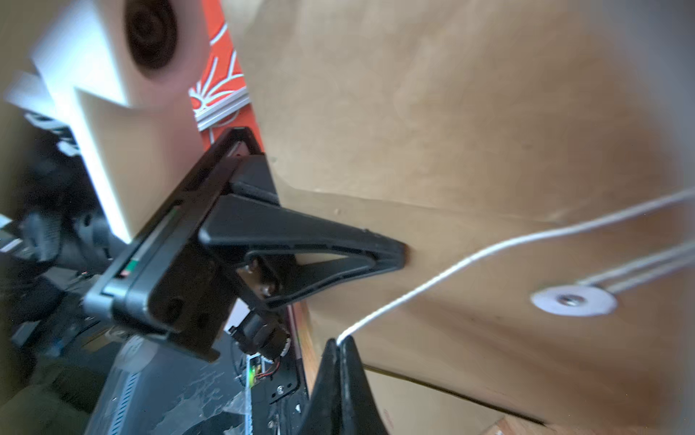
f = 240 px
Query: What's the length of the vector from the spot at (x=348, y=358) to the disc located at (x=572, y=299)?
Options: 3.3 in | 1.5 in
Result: 3.3 in
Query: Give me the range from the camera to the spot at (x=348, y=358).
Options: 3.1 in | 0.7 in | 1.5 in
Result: 3.1 in
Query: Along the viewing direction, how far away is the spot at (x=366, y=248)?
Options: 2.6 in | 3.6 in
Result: 3.6 in
